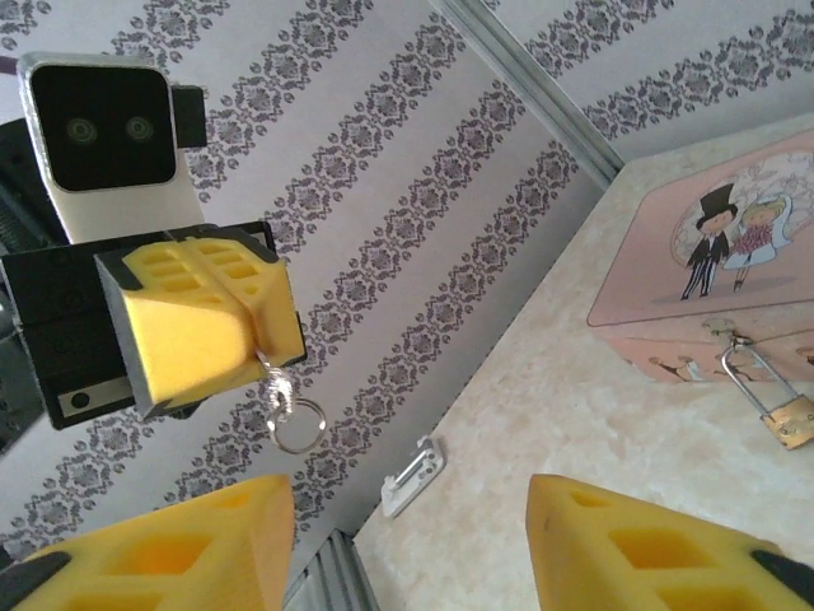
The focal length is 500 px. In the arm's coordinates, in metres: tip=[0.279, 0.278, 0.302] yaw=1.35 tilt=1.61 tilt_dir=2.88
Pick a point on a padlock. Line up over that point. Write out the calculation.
Padlock: at (789, 418)
Where the gripper would land: below the image
Offset right in the image ≈ 0.080 m
Offset up in the image ≈ 0.197 m
Image right, in the arm's axes = (cos(yaw), sin(yaw)) = (cos(1.35), sin(1.35)) = (0.219, 0.976)
Image up, in the arm's axes = (-sin(yaw), cos(yaw)) = (-0.976, 0.219)
Move = offset right × image right + offset up × image up = 0.080 × (0.219, 0.976) + 0.197 × (-0.976, 0.219) = (-0.175, 0.121) m
Target = tip + move = (0.279, 0.278) + (-0.175, 0.121) = (0.104, 0.399) m
Length of the move = √((-0.175)² + 0.121²) = 0.213 m
Lined up before moving (within 0.02 m)? 0.213 ≥ 0.02, so no
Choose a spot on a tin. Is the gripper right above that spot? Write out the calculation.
Tin: at (712, 242)
Where the gripper would land: below the image
Offset right in the image ≈ 0.138 m
Offset up in the image ≈ 0.304 m
Image right, in the arm's axes = (cos(yaw), sin(yaw)) = (cos(1.35), sin(1.35)) = (0.219, 0.976)
Image up, in the arm's axes = (-sin(yaw), cos(yaw)) = (-0.976, 0.219)
Move = offset right × image right + offset up × image up = 0.138 × (0.219, 0.976) + 0.304 × (-0.976, 0.219) = (-0.266, 0.201) m
Target = tip + move = (0.279, 0.278) + (-0.266, 0.201) = (0.013, 0.479) m
Length of the move = √((-0.266)² + 0.201²) = 0.333 m
Lined up (within 0.02 m)? 0.333 ≥ 0.02, so no
